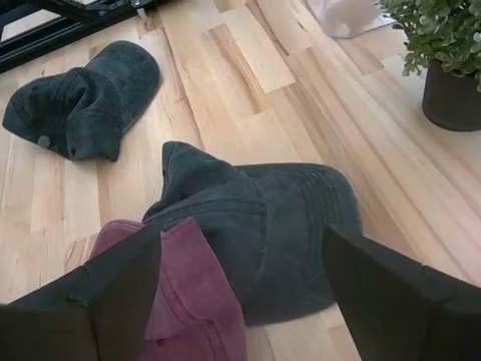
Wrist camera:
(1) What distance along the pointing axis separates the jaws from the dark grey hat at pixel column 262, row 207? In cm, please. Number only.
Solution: 15.5
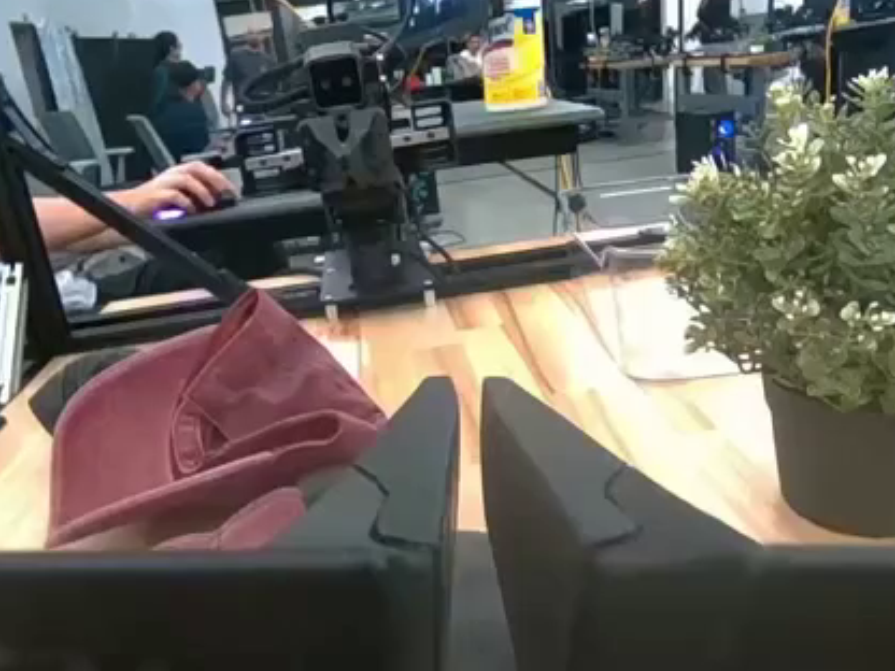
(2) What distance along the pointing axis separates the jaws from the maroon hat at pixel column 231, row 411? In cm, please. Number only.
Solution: 31.7
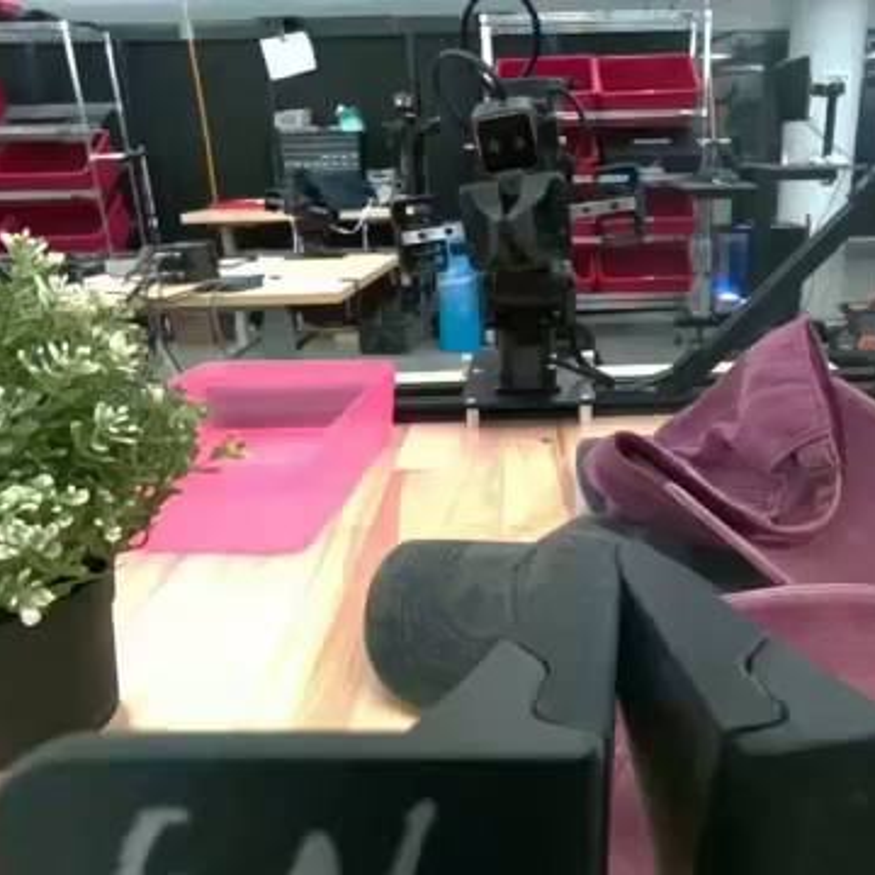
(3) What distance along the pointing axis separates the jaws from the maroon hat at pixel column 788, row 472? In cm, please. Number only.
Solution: 32.8
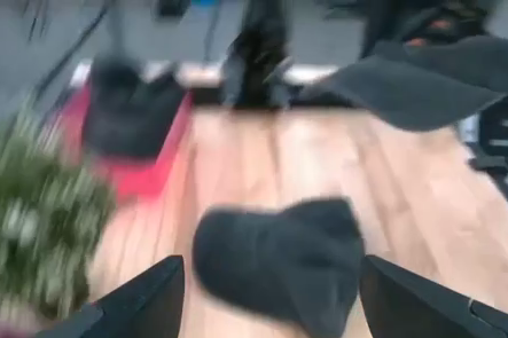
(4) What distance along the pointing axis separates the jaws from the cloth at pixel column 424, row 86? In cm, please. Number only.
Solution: 25.0
